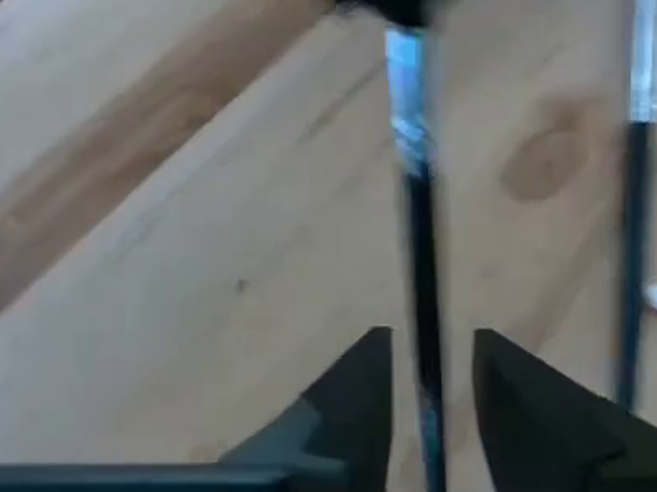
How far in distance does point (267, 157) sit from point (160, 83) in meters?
0.027

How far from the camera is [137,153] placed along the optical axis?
0.119m

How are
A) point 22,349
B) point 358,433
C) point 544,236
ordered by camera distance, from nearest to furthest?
point 358,433
point 22,349
point 544,236

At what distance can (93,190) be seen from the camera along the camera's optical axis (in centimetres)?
11.7

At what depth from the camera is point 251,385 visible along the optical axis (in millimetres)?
121

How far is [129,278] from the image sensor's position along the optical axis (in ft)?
0.386

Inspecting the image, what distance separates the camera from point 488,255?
5.25 inches

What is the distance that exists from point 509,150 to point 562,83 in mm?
26

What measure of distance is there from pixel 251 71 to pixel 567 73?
84 mm

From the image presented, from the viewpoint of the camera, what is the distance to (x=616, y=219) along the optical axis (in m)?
0.141

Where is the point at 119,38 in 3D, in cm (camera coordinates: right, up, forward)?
(-4.4, 4.4, 12.0)

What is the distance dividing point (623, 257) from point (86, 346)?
13.6 cm

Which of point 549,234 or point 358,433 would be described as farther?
point 549,234

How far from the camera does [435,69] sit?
13.3 cm

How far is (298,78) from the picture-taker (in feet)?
0.415

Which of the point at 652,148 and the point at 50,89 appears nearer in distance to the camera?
the point at 50,89

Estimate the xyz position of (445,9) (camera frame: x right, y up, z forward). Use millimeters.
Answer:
(30, 60, 134)

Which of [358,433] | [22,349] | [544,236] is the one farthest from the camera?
[544,236]

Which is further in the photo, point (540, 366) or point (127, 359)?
point (127, 359)

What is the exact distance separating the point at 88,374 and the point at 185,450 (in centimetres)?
2.6

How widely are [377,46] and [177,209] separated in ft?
0.201

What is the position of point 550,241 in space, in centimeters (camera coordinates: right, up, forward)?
(6.0, 0.1, 13.7)

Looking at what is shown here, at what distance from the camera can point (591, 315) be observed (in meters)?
0.138
